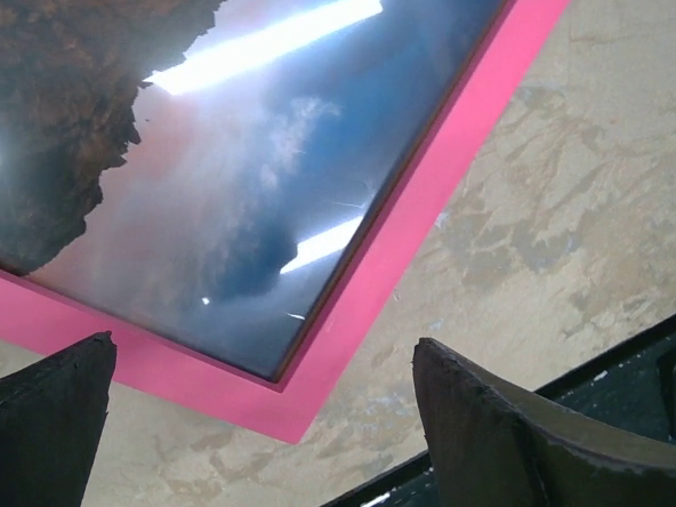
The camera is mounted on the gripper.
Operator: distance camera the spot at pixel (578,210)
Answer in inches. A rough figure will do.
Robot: Roughly 10 in.
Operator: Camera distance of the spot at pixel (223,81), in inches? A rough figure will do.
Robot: Roughly 7 in.
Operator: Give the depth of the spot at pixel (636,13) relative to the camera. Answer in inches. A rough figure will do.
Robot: Roughly 10 in.
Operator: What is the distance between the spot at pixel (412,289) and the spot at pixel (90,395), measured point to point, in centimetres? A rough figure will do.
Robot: Roughly 15 cm.
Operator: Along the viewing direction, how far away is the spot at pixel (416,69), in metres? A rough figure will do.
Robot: Roughly 0.20 m.
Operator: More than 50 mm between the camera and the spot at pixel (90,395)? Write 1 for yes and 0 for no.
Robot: 1
